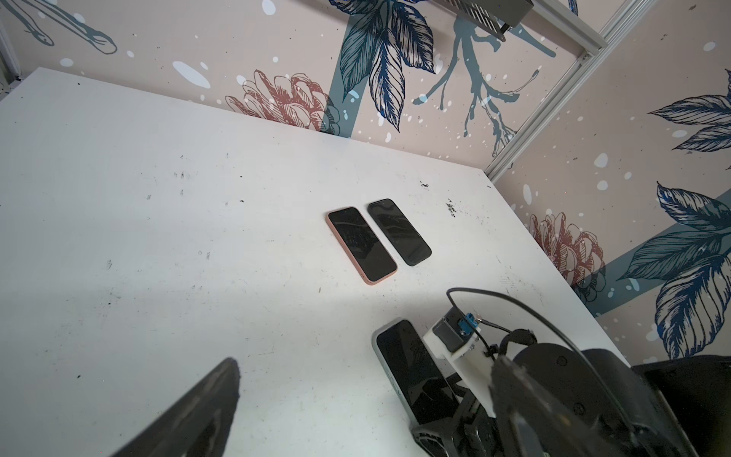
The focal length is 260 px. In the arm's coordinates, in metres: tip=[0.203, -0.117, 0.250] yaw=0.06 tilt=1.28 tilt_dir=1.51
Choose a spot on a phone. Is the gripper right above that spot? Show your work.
Phone: at (407, 371)
Going straight down, the gripper lands at: (265, 454)
Error right in the picture ≈ 0.163 m
Error up in the picture ≈ 0.084 m
Picture right, in the arm's axes = (cos(yaw), sin(yaw)) = (cos(0.06), sin(0.06)) = (0.998, 0.060)
Picture up, in the arm's axes = (-sin(yaw), cos(yaw)) = (-0.060, 0.998)
Move = error right × picture right + error up × picture up = 0.163 × (0.998, 0.060) + 0.084 × (-0.060, 0.998) = (0.158, 0.094) m
Goal = tip + move = (0.203, -0.117) + (0.158, 0.094) = (0.361, -0.023) m
Distance to move = √(0.158² + 0.094²) = 0.184 m
Lined up (within 0.02 m)? 0.184 ≥ 0.02, so no
